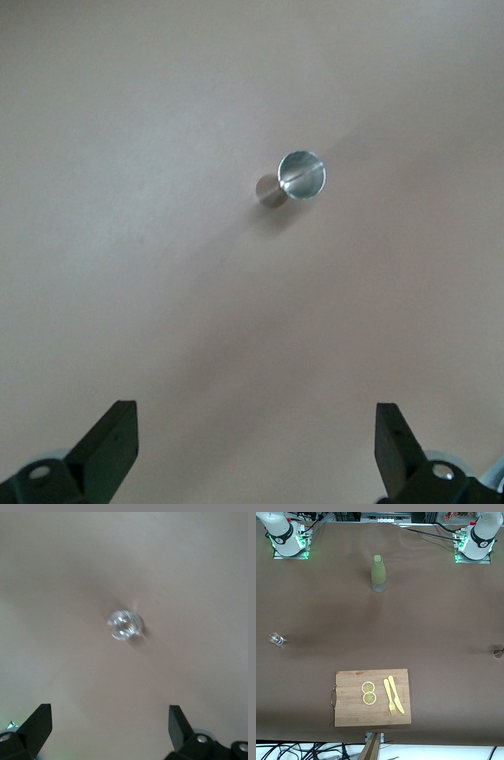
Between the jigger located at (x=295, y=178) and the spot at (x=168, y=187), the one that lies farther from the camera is the spot at (x=168, y=187).
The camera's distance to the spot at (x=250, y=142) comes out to 49.5 centimetres.
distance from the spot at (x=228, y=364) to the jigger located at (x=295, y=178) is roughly 23.9 centimetres
